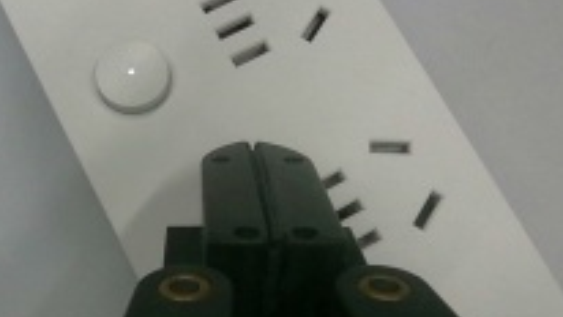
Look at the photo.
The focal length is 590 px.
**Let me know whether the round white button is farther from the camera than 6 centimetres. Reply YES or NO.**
YES.

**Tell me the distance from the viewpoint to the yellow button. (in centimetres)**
No yellow button in view.

